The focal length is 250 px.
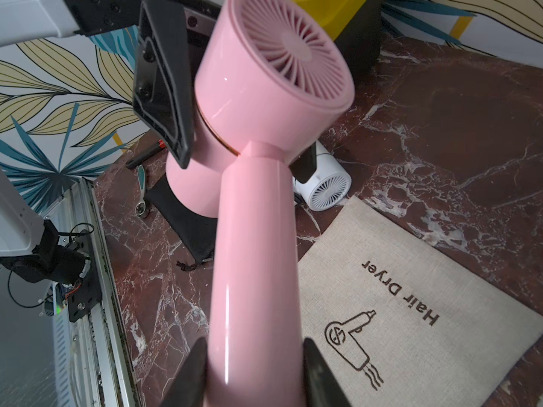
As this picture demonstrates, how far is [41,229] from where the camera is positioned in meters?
0.39

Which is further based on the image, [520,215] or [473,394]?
[520,215]

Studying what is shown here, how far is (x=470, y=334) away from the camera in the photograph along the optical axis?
0.871 ft

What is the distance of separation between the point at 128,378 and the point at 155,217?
0.27 m

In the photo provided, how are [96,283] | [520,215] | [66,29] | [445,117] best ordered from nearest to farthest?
1. [66,29]
2. [520,215]
3. [445,117]
4. [96,283]

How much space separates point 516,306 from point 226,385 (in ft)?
1.04

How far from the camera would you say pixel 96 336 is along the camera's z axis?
0.42 m

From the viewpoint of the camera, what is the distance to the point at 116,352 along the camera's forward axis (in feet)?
1.30

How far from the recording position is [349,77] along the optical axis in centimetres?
13.1

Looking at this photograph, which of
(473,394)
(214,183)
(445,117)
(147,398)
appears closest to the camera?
(214,183)

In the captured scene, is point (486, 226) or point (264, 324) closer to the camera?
point (264, 324)

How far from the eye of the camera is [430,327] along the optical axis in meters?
0.28

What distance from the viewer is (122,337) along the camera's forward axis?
411 millimetres

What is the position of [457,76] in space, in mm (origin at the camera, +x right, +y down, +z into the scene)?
(285, -181, 415)

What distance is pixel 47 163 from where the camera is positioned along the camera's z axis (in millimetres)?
639

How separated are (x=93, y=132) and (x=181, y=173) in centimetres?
70.3

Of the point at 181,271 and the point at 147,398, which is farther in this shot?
the point at 181,271

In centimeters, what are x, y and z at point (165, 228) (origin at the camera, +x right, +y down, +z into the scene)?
(-21.5, 4.7, 49.5)

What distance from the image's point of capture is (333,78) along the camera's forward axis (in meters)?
0.12

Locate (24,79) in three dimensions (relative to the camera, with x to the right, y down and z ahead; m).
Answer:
(-0.550, -0.258, 0.525)

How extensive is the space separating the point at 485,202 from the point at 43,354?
746mm

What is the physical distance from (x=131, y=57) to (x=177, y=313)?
0.60 m

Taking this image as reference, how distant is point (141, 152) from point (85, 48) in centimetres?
24.9
